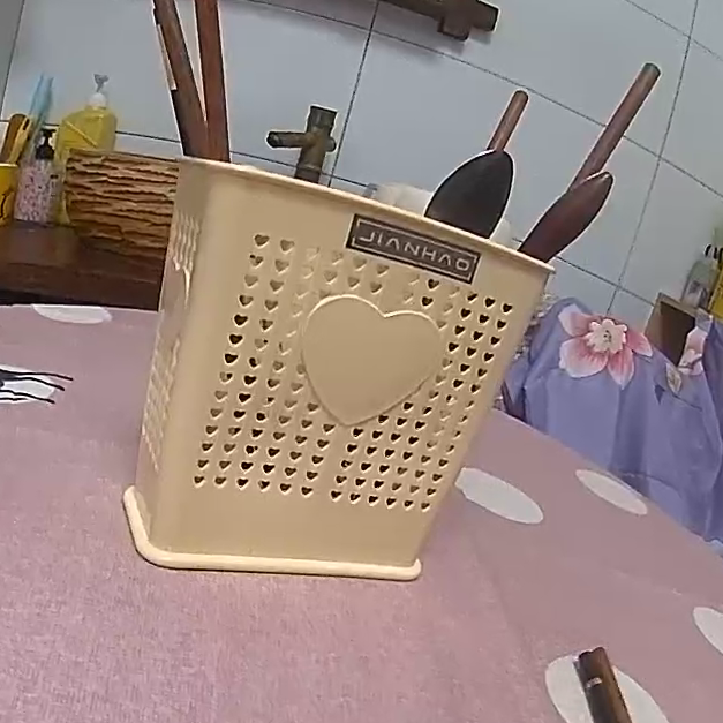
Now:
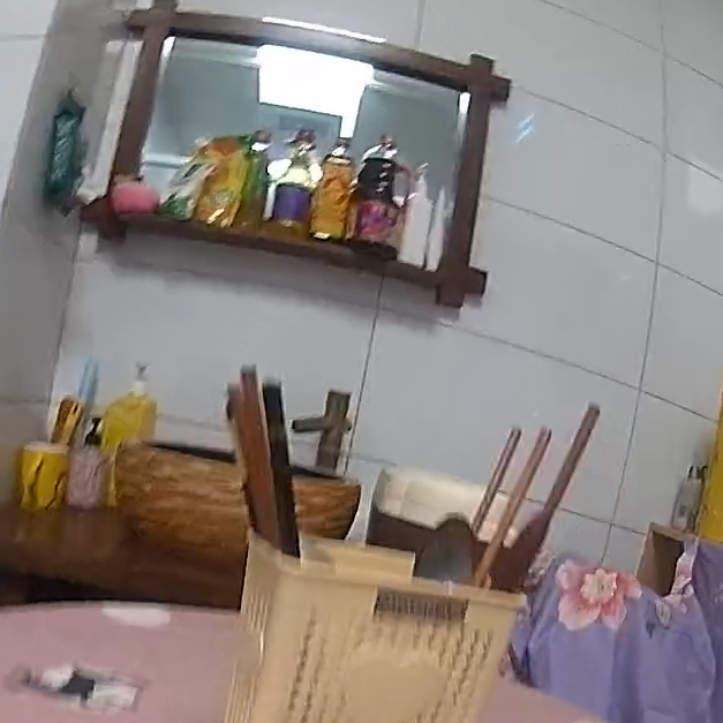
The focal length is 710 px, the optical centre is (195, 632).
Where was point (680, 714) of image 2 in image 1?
[684, 491]
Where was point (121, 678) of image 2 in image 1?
[38, 376]
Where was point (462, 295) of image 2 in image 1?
[468, 28]
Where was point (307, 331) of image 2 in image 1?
[290, 48]
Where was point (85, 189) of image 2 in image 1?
out of view
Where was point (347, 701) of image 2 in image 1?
[306, 367]
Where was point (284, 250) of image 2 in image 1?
out of view
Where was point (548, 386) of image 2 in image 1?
[558, 133]
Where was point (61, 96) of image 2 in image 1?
out of view
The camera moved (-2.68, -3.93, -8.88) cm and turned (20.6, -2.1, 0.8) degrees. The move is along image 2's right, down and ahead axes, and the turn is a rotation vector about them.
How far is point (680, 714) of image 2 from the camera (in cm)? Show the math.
Same point in image 1: (684, 491)
Lens distortion: too large to triangulate
Depth by eye: about 87.6 cm
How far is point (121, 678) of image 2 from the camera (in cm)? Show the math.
Same point in image 1: (38, 376)
Lens distortion: too large to triangulate
Depth by eye: about 55.1 cm
